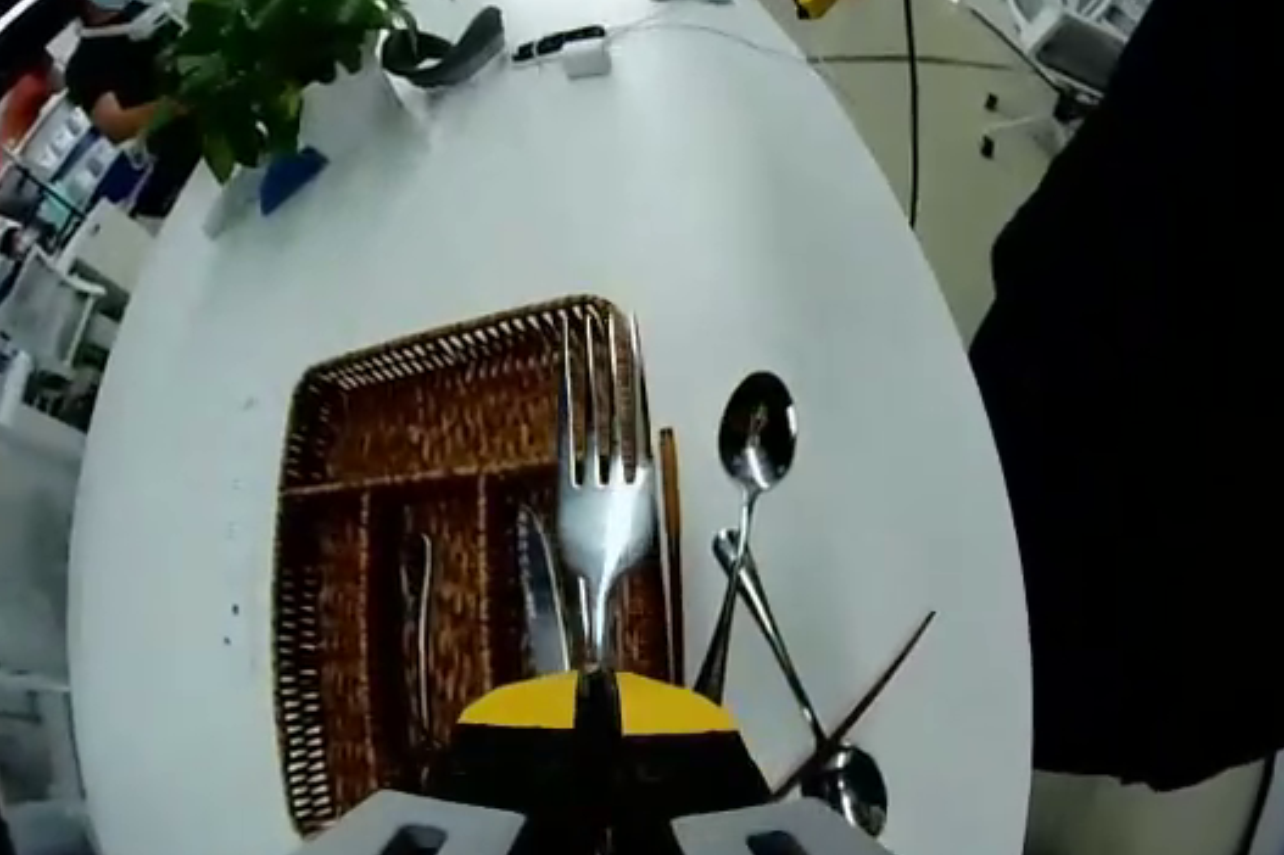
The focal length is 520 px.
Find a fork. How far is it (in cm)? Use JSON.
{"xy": [607, 517], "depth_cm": 13.3}
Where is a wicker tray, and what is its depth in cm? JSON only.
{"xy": [422, 432], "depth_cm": 34.5}
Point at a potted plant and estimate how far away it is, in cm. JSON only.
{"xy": [257, 86], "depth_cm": 36.5}
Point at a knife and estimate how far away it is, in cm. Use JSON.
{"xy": [537, 566], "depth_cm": 28.9}
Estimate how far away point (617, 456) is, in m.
0.143
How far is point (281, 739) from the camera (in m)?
0.248
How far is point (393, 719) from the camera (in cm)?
26.4
